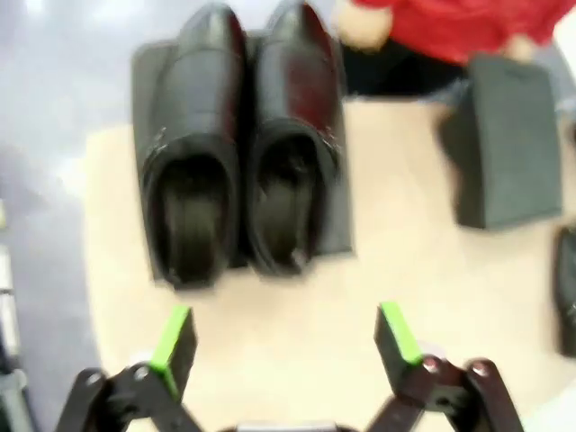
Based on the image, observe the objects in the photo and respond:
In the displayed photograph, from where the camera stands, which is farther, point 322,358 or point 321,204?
point 322,358

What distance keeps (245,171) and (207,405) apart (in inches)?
11.16

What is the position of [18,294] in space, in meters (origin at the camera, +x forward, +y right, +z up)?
(1.090, -1.220, -0.335)

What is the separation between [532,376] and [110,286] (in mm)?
689

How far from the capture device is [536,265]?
448 millimetres

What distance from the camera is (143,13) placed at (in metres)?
1.374

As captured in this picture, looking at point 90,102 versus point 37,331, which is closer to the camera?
point 37,331

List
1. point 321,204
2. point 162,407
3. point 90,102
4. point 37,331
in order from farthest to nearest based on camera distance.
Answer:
point 90,102
point 37,331
point 321,204
point 162,407

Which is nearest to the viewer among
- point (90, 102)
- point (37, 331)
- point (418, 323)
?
point (418, 323)

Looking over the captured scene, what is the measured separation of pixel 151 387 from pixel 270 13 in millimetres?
1722

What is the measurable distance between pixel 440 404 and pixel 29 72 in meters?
2.052

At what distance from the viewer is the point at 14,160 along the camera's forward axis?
1172 millimetres

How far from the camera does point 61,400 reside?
1062 mm

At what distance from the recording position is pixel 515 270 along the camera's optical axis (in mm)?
438

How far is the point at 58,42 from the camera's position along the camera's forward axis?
1.285 m

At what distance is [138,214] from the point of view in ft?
1.198

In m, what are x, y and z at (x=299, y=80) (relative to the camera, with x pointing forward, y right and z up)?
(0.249, 0.009, 0.114)

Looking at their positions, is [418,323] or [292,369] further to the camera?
[418,323]

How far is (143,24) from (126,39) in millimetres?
120

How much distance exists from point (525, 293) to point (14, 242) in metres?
1.789

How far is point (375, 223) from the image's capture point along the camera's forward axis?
16.08 inches

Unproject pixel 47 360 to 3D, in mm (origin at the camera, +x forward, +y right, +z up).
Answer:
(1078, -1073, -623)

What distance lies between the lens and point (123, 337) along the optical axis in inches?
13.31
